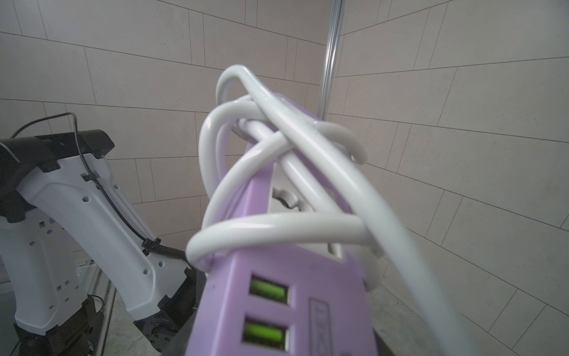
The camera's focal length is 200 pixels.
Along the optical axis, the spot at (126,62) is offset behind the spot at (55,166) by 33.2 cm.
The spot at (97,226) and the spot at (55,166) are 6.5 cm apart.
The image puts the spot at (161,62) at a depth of 55.8 cm.
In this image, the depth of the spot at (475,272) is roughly 44.6 cm.
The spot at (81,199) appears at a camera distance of 20.5 cm.
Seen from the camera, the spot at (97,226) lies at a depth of 21.2 cm.
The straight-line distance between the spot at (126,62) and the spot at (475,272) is 97.4 cm.
